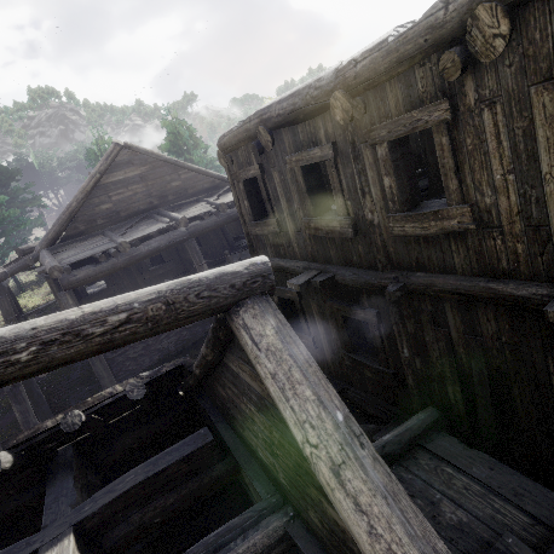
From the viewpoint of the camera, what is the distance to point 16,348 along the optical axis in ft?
10.7

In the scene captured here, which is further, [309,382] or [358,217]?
[358,217]

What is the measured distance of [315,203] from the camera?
263 inches

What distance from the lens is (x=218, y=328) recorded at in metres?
4.30

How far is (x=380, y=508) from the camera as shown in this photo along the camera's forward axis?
255cm

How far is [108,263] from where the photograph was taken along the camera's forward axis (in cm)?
1435

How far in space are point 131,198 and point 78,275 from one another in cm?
444

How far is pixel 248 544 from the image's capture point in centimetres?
428

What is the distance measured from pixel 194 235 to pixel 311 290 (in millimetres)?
9125

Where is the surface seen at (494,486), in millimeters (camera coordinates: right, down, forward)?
(2496, 2399, 4245)

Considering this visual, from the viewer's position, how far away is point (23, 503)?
7445 millimetres

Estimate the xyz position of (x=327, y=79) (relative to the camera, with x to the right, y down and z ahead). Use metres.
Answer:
(0.70, -2.70, 5.14)

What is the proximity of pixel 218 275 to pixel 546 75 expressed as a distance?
3.34 metres

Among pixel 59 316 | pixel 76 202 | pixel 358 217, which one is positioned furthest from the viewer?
pixel 76 202

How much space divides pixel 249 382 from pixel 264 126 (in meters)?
4.57

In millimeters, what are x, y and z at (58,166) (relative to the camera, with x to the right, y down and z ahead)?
(-42313, -21974, 80991)

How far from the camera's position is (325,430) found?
9.67 ft

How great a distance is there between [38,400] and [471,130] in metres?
16.8

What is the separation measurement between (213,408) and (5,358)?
13.5 ft

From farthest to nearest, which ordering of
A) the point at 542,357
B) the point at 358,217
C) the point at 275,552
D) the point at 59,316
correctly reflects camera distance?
the point at 358,217
the point at 275,552
the point at 542,357
the point at 59,316

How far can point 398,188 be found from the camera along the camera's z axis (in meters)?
4.76

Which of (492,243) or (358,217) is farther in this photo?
(358,217)

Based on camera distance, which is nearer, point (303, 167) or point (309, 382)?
point (309, 382)
